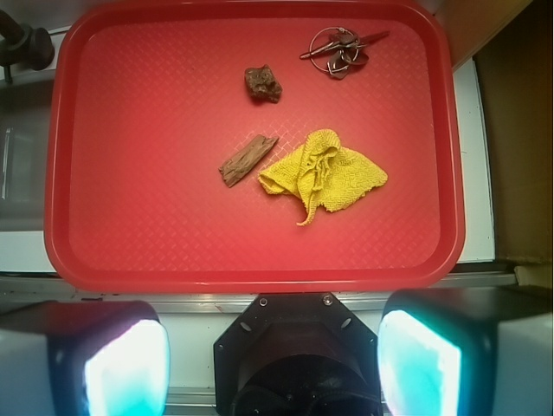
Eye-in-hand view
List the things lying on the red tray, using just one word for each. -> cloth, wood, lump, keyring
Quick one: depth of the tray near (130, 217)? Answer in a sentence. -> The depth of the tray near (130, 217) is 281 mm.
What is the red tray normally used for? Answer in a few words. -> carrying food or other items
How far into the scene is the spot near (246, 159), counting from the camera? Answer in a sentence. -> The spot near (246, 159) is at a depth of 272 mm.
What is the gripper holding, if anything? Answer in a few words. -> nothing
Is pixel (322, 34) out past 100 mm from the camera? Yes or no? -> Yes.
